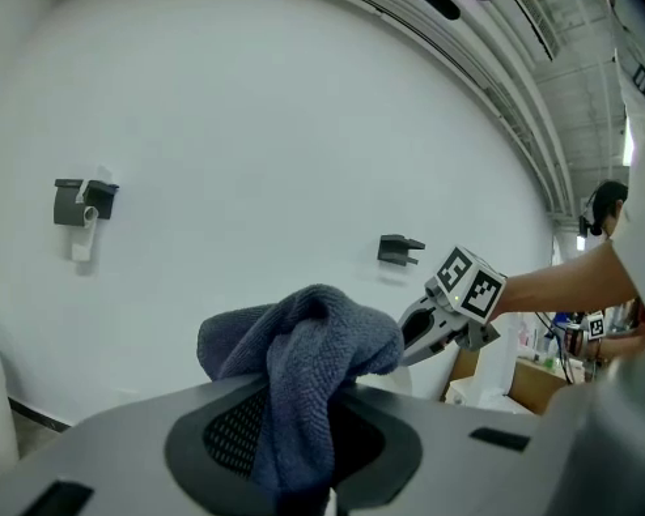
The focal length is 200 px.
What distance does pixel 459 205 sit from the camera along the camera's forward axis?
3.473 feet

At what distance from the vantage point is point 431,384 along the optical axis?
3.401 ft

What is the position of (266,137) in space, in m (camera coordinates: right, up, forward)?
(-0.175, 0.410, 0.601)

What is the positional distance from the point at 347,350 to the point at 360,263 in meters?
0.692

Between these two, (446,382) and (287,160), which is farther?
(446,382)

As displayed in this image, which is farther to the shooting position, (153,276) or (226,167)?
(226,167)

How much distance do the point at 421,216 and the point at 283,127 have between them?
2.311ft

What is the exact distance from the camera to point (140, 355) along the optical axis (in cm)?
43.1

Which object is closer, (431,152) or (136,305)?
(136,305)

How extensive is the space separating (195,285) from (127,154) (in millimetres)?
489

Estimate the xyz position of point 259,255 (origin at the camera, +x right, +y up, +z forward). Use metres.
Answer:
(-0.197, 0.010, 0.602)

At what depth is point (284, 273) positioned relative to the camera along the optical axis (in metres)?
0.638

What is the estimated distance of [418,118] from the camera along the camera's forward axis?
0.916 meters

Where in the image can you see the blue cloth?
(301, 354)

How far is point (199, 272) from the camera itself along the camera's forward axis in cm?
52.4

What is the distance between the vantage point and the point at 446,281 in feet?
0.861

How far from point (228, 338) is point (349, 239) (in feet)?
2.181

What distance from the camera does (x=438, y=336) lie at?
0.257m
